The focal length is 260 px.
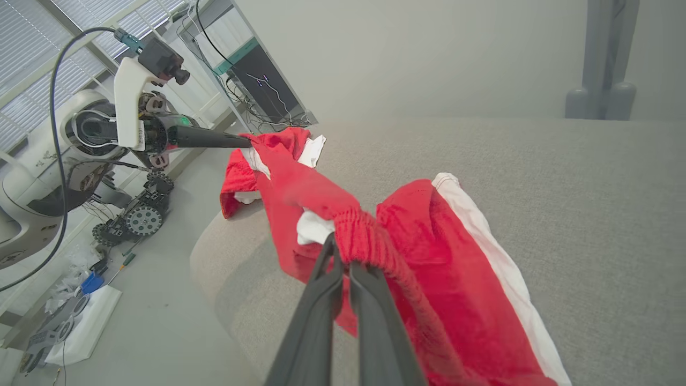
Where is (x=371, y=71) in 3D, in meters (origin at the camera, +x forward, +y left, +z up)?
(0.816, -0.095, 0.380)

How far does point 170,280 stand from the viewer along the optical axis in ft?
4.274

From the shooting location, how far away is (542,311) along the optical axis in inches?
8.51

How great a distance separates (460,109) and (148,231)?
189.3 centimetres

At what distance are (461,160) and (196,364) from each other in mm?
1074

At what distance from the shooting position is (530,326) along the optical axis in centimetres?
20.4

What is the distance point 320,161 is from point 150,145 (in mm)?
309

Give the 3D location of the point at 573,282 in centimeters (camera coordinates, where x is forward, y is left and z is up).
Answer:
(21.9, -20.0, -7.6)

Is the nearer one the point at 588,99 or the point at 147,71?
the point at 147,71

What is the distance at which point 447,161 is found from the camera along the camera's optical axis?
38.6 centimetres

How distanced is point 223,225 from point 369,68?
0.621 m

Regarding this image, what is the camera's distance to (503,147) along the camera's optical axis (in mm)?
364

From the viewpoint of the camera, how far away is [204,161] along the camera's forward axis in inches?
82.14

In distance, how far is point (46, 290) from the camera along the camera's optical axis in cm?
175.7

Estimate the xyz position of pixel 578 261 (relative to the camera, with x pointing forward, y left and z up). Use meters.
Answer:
(0.227, -0.211, -0.061)

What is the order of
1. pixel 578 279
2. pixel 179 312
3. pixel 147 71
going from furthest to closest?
pixel 179 312
pixel 147 71
pixel 578 279

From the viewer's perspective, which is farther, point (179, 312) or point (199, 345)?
point (179, 312)

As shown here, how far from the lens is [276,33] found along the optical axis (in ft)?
3.043

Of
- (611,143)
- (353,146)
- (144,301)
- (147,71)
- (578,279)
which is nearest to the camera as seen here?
(578,279)

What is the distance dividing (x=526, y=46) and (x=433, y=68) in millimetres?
217

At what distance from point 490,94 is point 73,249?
2.667 m

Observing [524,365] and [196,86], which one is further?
[196,86]

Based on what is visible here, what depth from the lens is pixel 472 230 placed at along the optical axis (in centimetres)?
26.9
